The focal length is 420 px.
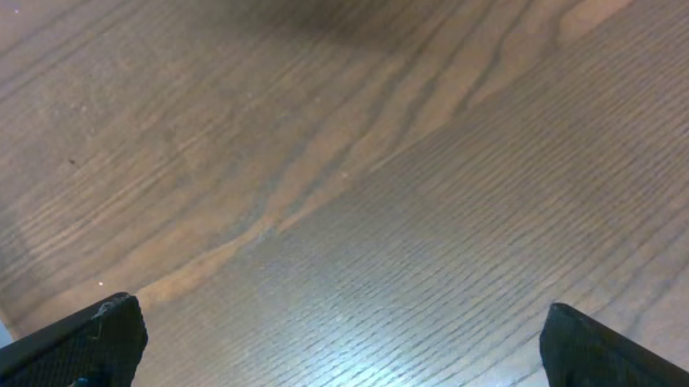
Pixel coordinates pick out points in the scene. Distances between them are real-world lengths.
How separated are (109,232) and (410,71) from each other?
0.804 ft

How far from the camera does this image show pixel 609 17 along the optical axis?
26.6 cm

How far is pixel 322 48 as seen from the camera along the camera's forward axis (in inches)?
11.22

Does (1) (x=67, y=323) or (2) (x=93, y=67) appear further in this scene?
(2) (x=93, y=67)

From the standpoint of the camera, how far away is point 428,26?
0.28m

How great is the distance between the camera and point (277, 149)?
0.29m

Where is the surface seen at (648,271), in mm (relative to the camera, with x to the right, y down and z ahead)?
(193, 50, 267)

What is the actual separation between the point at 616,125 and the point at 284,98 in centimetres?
21.8

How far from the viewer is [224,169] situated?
0.29 metres

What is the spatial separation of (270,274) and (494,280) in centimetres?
15.0

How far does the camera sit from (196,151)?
29.5 cm

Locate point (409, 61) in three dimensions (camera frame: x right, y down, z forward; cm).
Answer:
(4.4, -8.9, 27.9)

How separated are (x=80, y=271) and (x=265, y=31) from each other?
0.22 metres

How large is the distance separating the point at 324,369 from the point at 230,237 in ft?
0.37

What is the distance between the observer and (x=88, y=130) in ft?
1.00

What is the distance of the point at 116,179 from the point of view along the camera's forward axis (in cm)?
30.2

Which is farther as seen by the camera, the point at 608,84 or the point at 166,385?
the point at 166,385

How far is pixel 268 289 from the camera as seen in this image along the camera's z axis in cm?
29.2

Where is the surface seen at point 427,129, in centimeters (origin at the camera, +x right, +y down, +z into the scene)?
(5.5, -4.3, 27.9)

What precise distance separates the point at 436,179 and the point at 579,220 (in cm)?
9.4

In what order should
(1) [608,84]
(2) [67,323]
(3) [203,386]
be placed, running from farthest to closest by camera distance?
1. (3) [203,386]
2. (1) [608,84]
3. (2) [67,323]

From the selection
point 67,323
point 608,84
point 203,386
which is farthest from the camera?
point 203,386

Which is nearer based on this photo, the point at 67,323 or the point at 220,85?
the point at 67,323
